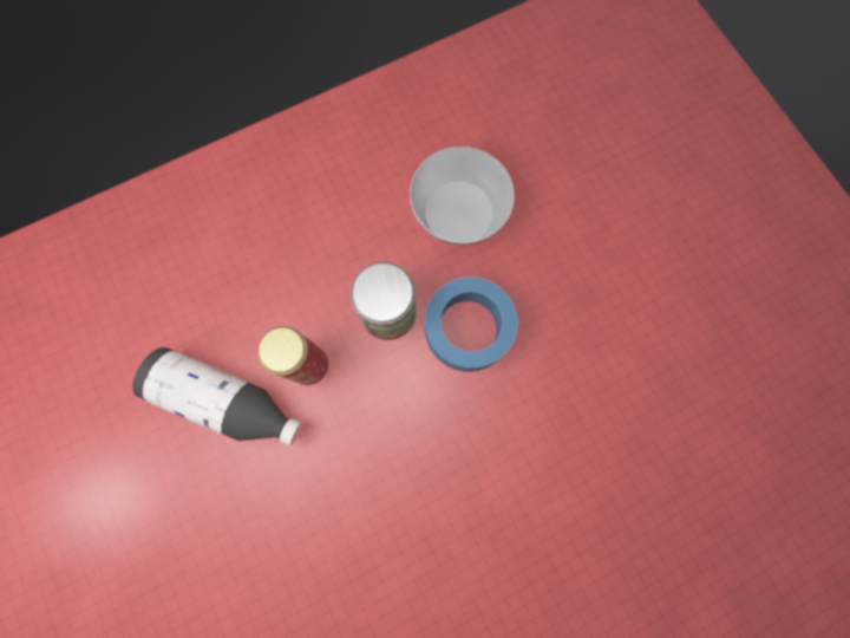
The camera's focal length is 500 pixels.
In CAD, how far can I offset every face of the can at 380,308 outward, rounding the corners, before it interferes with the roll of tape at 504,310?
13 mm
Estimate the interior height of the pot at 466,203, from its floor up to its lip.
56 mm
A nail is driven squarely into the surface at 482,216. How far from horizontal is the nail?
90°
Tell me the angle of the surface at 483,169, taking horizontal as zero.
70°
